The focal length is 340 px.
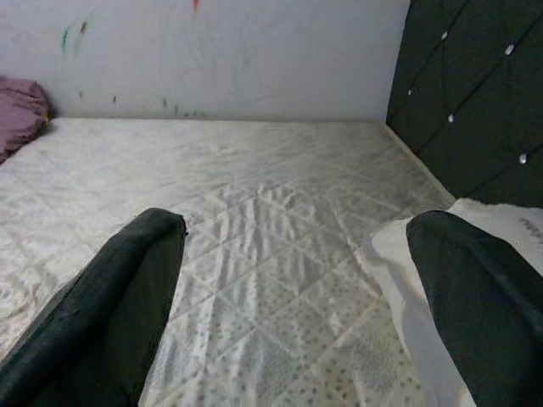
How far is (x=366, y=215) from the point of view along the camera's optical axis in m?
0.788

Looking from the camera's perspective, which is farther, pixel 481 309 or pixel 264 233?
pixel 264 233

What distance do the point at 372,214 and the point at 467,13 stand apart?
0.521 m

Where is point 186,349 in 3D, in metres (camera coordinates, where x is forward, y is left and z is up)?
(0.495, 0.124, -0.215)

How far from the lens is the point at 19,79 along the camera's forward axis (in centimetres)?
120.6

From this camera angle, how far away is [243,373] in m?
0.467

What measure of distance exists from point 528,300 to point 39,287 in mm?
698

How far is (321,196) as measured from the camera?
2.798 ft

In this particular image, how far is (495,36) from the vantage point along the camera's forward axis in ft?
2.376

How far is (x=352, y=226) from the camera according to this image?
753 mm

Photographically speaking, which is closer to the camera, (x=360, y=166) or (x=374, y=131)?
(x=360, y=166)

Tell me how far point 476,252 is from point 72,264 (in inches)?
27.67

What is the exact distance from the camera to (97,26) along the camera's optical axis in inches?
44.78

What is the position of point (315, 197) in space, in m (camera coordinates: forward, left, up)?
(0.849, -0.103, 0.006)

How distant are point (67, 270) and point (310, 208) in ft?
1.657

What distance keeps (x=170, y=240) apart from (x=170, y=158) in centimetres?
96.4

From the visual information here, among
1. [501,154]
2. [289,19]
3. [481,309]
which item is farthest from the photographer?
[289,19]

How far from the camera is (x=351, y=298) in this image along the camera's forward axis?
1.926 ft

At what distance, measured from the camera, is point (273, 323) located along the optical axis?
53.8cm

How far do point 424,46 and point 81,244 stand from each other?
1025 millimetres

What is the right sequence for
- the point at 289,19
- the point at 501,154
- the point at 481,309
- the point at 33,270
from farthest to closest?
1. the point at 289,19
2. the point at 501,154
3. the point at 33,270
4. the point at 481,309

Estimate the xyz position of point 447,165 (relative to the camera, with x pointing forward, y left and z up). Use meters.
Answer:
(0.887, -0.447, 0.086)

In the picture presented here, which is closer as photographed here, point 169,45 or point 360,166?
point 360,166
